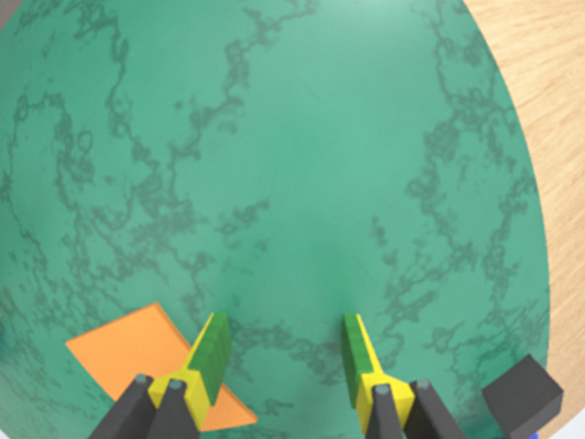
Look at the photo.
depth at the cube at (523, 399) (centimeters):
12.2
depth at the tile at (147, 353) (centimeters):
14.1
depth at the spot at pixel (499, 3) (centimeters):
72.9
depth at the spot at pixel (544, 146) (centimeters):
89.2
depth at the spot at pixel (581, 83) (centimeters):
78.2
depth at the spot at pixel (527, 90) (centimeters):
83.2
